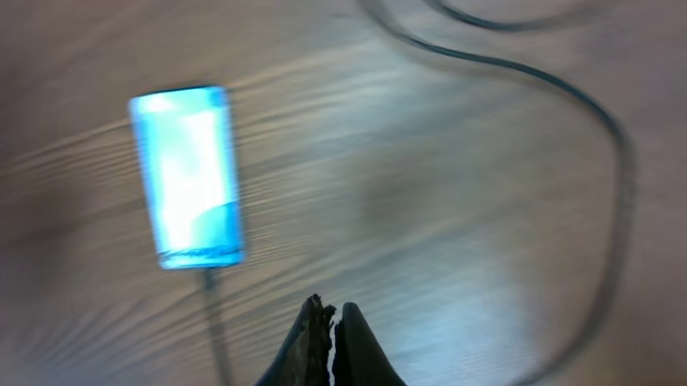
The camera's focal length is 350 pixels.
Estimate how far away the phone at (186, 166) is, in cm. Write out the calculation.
Actual span ≈ 15.9 cm
Edge pixels: (177, 89), (200, 267)
Span in pixels = √((200 - 177)² + (267 - 89)²) = 179 px
Depth = focal length · actual span / span in pixels = 350 · 15.9 / 179 = 31.1 cm
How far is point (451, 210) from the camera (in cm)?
29.5
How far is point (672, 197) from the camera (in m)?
0.28
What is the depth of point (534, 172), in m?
0.28
